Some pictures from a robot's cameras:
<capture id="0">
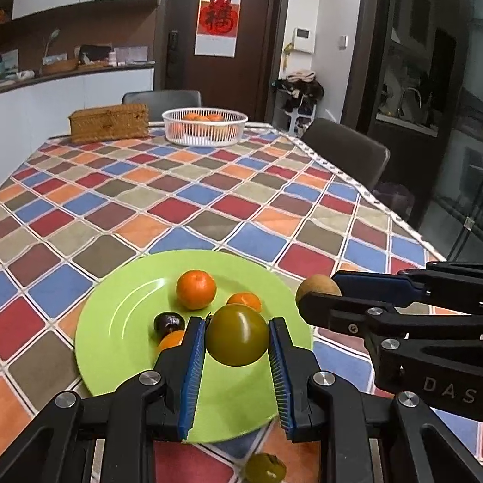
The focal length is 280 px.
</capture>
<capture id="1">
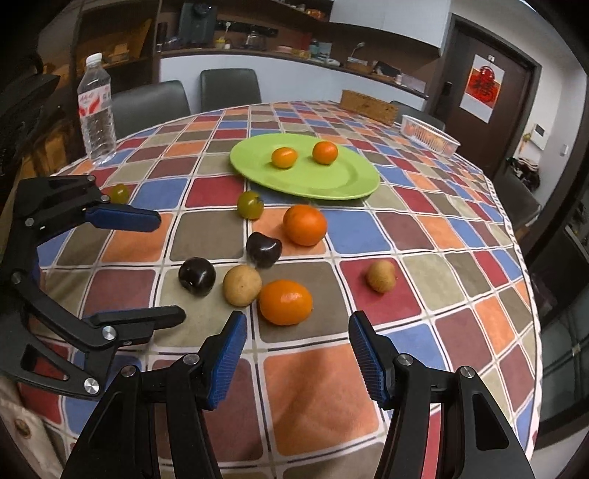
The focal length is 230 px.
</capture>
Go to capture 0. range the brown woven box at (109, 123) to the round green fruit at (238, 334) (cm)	86
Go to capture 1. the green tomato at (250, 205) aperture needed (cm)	3
